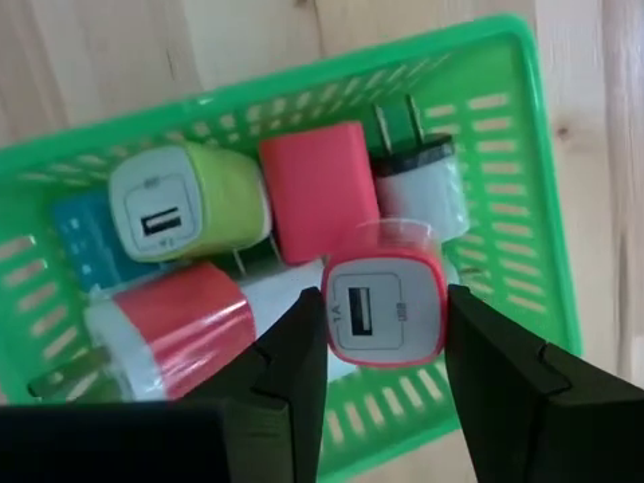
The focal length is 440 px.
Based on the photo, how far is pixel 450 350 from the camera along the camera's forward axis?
0.094 meters

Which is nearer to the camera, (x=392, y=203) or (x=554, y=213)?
(x=554, y=213)

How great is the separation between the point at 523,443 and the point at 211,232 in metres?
0.083

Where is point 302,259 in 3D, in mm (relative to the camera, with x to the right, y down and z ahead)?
(-6, 6, 139)

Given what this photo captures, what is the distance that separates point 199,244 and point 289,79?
0.047 metres

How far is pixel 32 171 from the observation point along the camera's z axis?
0.104 meters

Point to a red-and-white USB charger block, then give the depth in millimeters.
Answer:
(383, 311), 97 millimeters

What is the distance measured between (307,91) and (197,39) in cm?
6.7

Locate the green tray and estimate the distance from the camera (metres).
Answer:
[515, 148], 0.129 metres

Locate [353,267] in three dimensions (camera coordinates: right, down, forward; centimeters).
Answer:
(0.7, 0.6, 9.7)

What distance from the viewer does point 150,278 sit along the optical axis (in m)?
0.128

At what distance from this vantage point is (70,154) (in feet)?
0.333

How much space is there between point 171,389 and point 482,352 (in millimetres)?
82

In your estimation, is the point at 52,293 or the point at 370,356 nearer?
the point at 370,356

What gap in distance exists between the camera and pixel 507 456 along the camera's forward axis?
0.229 feet

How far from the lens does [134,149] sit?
11.3 centimetres

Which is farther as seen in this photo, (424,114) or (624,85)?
(624,85)

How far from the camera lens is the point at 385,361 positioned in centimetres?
10.0

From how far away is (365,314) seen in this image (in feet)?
0.323
